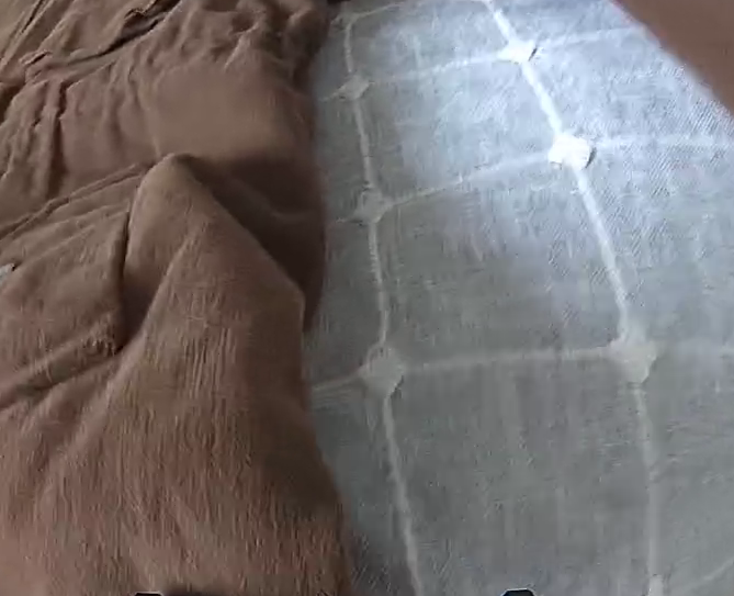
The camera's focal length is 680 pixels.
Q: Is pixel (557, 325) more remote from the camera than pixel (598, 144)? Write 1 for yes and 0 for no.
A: 0
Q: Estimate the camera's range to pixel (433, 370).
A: 18.9 centimeters
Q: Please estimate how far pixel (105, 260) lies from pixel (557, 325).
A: 12.5 centimeters
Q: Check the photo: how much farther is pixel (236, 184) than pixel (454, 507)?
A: 3.6 centimeters
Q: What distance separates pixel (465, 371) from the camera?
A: 18.7 centimeters
